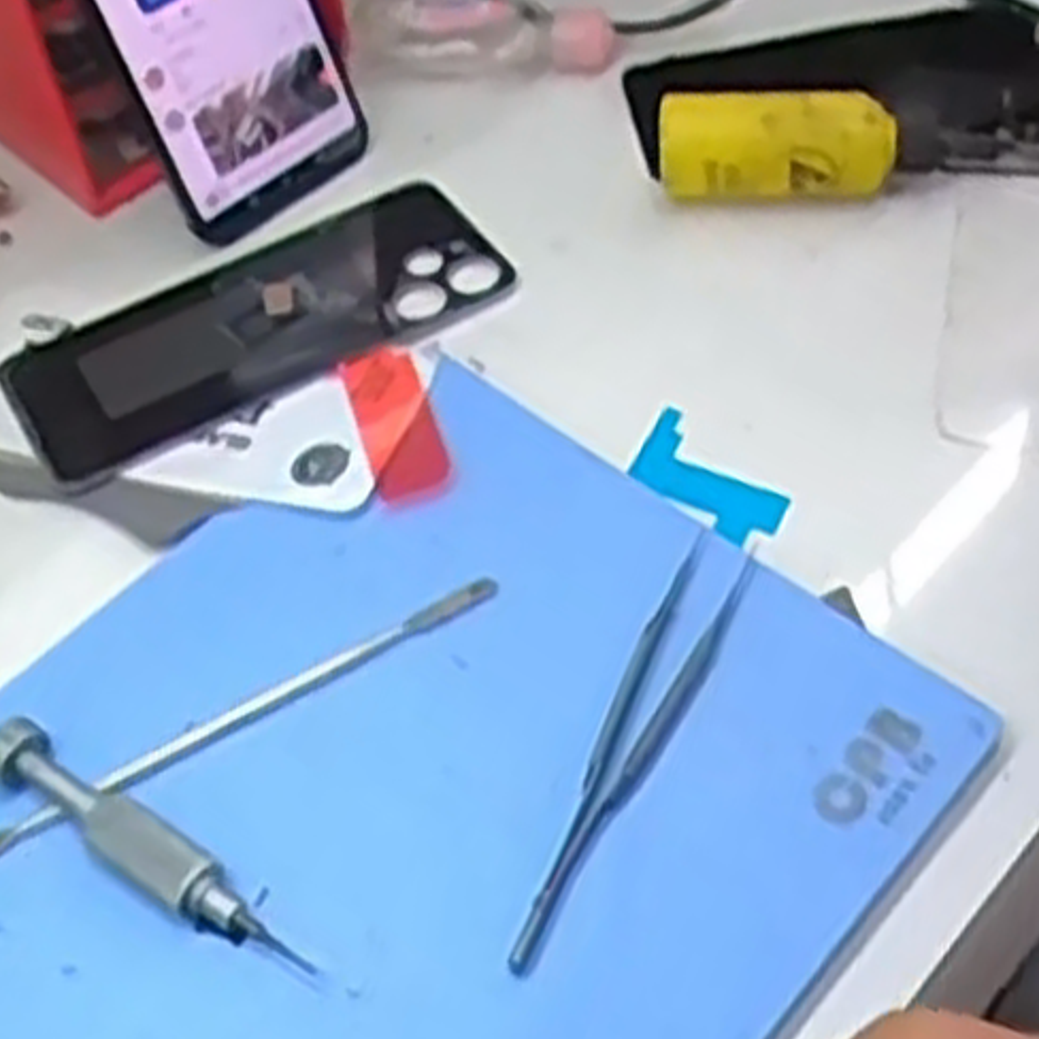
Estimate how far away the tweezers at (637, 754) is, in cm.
42.8
